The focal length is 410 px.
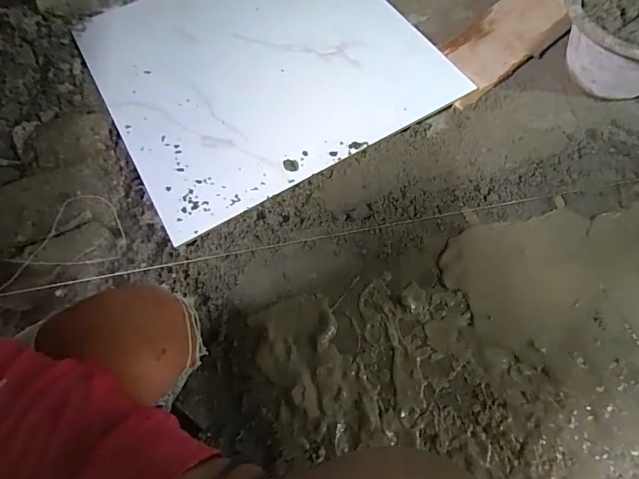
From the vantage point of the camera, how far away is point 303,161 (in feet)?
2.26

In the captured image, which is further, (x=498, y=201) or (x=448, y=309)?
(x=498, y=201)

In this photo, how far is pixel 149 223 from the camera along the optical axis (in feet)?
2.41

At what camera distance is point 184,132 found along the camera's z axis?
2.400 ft

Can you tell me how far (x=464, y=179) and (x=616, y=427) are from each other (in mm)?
391

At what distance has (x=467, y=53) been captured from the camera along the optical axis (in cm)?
77.0

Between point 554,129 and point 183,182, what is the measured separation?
64.8 cm

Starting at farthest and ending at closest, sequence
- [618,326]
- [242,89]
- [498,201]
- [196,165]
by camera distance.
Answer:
[242,89] → [196,165] → [498,201] → [618,326]

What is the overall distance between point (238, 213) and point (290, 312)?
184 millimetres

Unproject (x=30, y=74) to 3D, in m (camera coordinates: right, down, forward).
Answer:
(-0.598, -0.345, 0.892)

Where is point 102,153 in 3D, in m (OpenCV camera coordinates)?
(-0.391, -0.157, 0.772)

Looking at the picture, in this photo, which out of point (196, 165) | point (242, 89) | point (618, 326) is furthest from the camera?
point (242, 89)

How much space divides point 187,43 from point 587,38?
2.418 feet

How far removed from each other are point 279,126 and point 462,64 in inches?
14.88

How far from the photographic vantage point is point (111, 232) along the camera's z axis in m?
0.72

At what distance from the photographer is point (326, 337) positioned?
0.56 m

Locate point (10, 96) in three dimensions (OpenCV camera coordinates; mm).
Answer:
(-622, -292, 875)

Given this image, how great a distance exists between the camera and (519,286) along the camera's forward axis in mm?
551

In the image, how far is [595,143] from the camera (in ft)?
2.16

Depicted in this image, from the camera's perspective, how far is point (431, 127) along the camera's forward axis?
715mm

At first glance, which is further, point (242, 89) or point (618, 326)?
point (242, 89)

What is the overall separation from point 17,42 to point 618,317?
1.25 metres

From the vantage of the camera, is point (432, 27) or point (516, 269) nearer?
point (516, 269)
